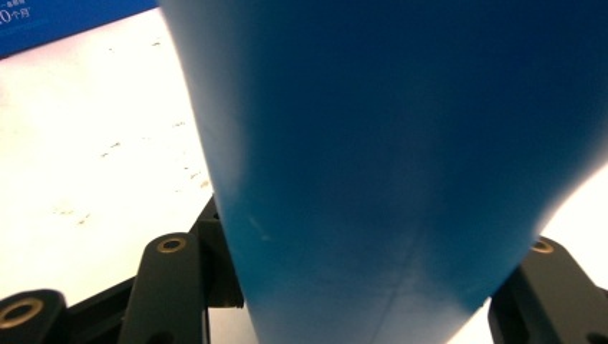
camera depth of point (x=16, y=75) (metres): 0.268
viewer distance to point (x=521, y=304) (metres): 0.062
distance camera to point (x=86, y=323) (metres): 0.065
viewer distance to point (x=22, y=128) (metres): 0.224
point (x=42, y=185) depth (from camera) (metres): 0.190
